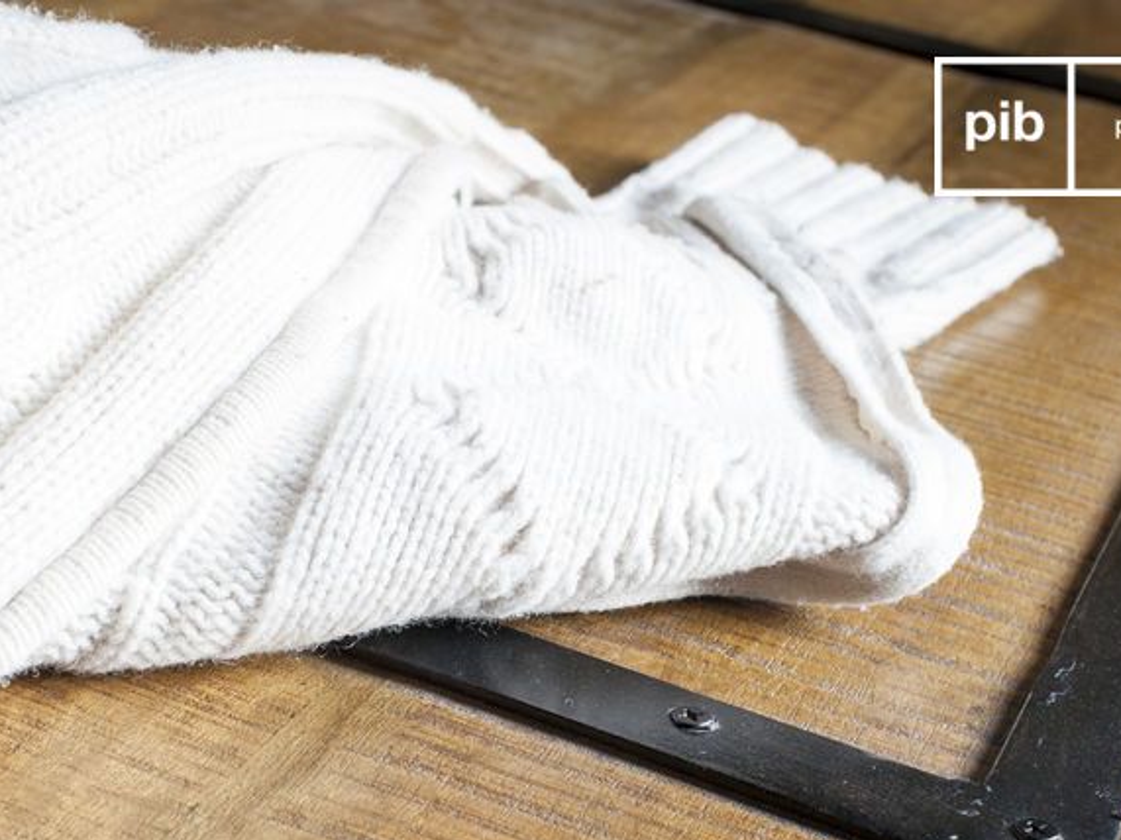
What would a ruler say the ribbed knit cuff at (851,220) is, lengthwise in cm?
about 9.5 cm
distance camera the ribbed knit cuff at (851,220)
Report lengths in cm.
about 68.8 cm
